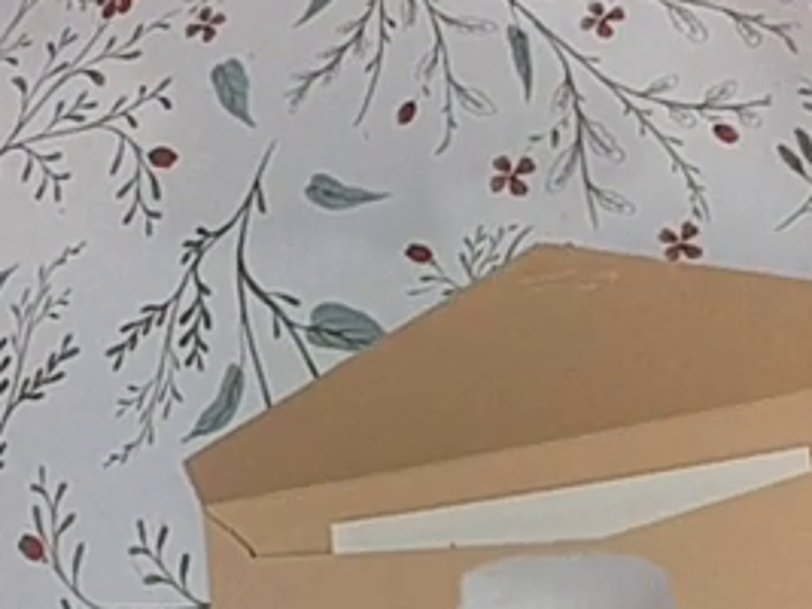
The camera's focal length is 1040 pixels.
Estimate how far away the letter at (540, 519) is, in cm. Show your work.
Physical size ≈ 12.6 cm
Edges: (333, 553), (802, 477)
Size in the image = sqrt((802 - 333)^2 + (553 - 477)^2) = 475 px
Distance = focal length * physical size / size in the image = 1040 * 12.6 / 475 = 27.6 cm
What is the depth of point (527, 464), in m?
0.28
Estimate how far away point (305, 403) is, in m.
0.26
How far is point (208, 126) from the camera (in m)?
0.32
